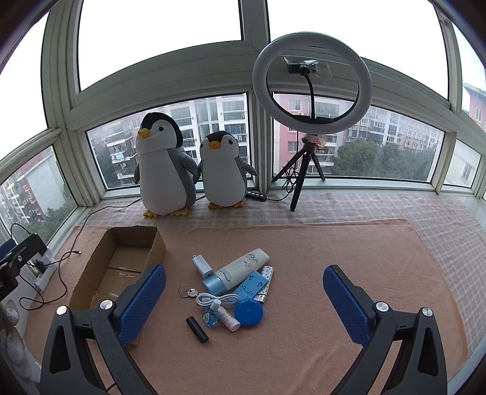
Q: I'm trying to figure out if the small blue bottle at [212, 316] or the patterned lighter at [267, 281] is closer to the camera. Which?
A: The small blue bottle.
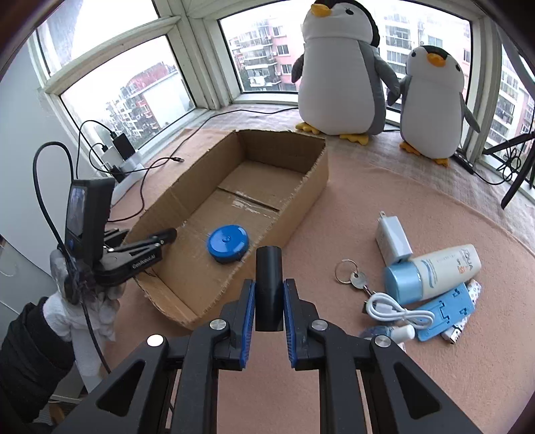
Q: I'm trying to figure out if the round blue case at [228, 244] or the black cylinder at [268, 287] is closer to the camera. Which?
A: The black cylinder.
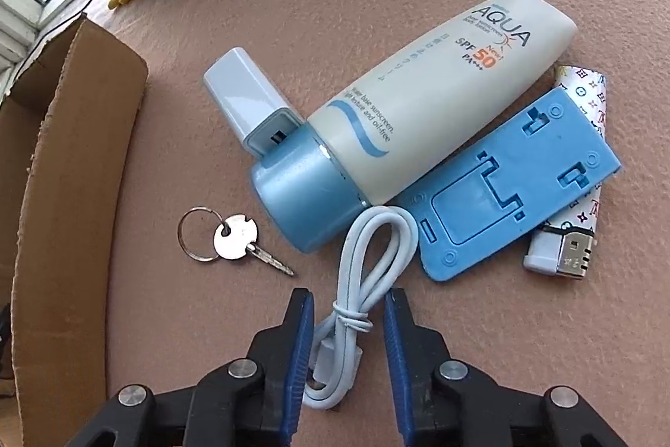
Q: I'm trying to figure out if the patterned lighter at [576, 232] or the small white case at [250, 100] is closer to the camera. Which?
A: The patterned lighter.
